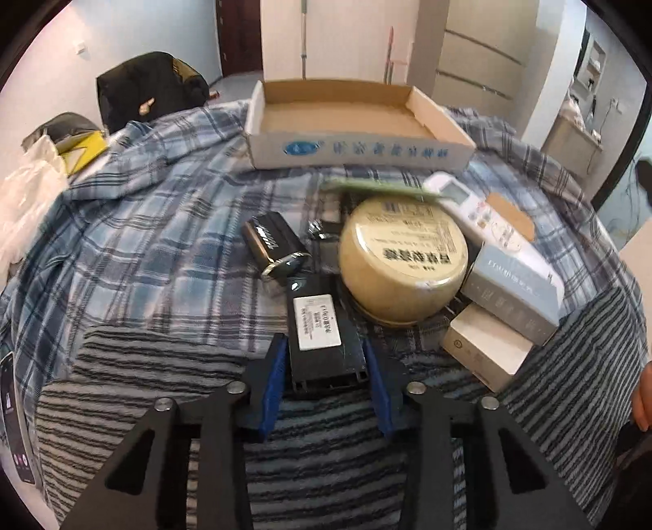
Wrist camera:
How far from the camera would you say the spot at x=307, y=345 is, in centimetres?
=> The distance from the camera to the spot at x=307, y=345 is 10.8 centimeters.
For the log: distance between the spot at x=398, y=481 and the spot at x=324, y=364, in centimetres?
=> A string stretched from the spot at x=398, y=481 to the spot at x=324, y=364 would measure 6.0 centimeters.
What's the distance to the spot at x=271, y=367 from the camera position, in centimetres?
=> From the look of it, the spot at x=271, y=367 is 9.0 centimeters from the camera.
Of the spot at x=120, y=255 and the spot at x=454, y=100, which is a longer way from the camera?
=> For the spot at x=120, y=255 versus the spot at x=454, y=100, the deeper object is the spot at x=454, y=100.
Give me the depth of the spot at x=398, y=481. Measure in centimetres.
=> Relative to the camera, the spot at x=398, y=481 sits at a depth of 7.0 centimeters.
